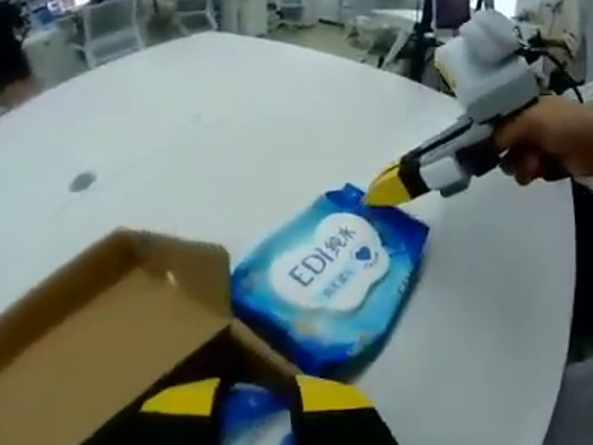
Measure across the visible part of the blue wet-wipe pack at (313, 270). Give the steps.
Real size ≈ 12.0 cm
Edges: (262, 243), (397, 315)
Size in pixels = sqrt((397 - 262)^2 + (315 - 243)^2) = 153 px
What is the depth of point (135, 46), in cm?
215.3
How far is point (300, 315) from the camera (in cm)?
21.6
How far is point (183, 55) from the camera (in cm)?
75.6
